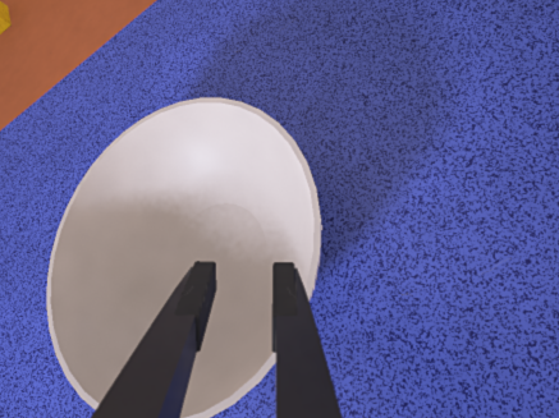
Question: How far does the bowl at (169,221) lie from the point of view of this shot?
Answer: 0.262 metres

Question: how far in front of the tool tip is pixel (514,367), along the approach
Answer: 0.017 metres

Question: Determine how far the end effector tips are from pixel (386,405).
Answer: 0.101 metres

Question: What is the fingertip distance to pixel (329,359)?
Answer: 0.090 metres

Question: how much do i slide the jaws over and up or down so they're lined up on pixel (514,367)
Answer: 0.110 metres to the right, then 0.051 metres down

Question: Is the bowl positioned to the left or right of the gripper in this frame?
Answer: Left

